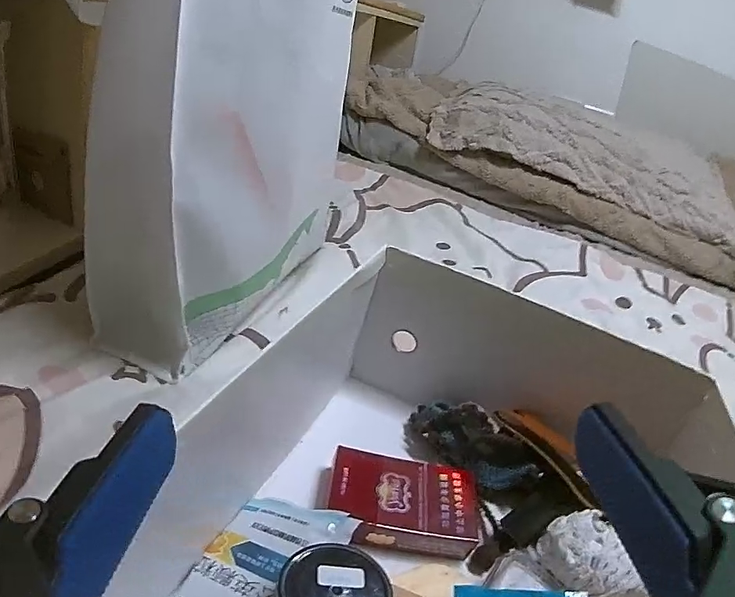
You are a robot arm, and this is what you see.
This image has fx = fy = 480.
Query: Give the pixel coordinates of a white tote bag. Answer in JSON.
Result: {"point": [227, 86]}
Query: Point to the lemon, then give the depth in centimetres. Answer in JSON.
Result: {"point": null, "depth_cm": null}
